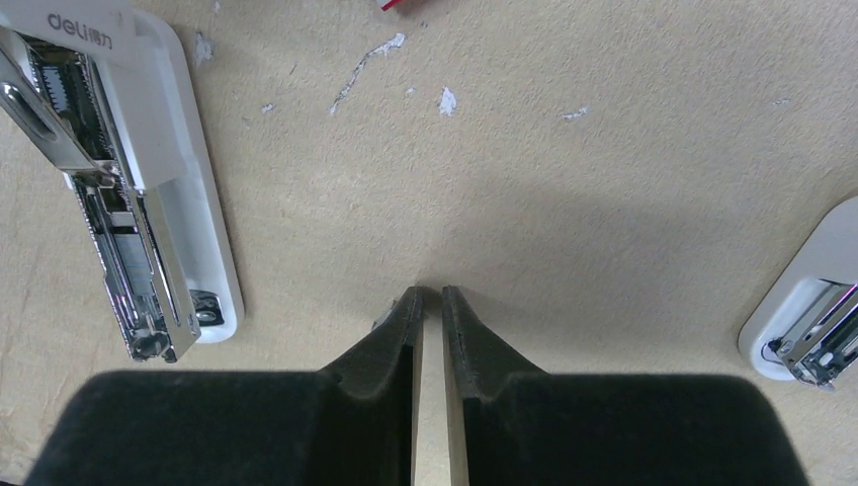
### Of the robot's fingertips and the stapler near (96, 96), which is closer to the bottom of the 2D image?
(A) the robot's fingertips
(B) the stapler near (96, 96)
(A)

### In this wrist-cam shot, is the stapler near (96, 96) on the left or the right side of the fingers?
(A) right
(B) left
(B)

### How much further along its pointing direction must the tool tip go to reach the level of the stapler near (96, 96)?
1.0 cm

